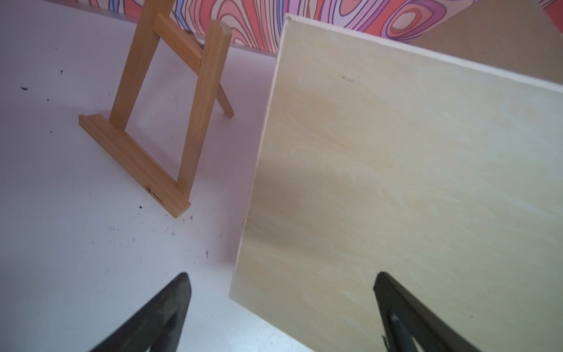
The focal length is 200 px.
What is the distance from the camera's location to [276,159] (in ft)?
0.516

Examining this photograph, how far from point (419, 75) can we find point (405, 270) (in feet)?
0.441

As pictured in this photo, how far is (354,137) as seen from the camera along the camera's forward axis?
139 millimetres

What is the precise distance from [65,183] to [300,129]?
37.0 cm

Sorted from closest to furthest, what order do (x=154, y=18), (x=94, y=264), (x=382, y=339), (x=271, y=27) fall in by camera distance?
(x=382, y=339) < (x=154, y=18) < (x=94, y=264) < (x=271, y=27)

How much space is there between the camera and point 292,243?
176 millimetres

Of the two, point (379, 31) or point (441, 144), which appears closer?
point (441, 144)

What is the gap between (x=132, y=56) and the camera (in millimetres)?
231

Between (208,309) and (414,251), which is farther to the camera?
(208,309)

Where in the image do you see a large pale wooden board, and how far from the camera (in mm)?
(396,183), 141 mm

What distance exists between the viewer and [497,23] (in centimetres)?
41.1

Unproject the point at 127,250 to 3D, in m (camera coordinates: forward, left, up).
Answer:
(0.294, 0.232, -0.108)

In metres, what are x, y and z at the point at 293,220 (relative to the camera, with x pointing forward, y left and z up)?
(0.170, -0.009, -0.038)

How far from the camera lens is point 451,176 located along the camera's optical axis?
0.131 meters

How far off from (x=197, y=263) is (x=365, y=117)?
0.322 meters

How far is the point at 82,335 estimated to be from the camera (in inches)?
9.83

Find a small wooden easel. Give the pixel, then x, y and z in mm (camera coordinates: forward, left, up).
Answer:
(201, 111), at (228, 93, 66)

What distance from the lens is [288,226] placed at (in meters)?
0.172
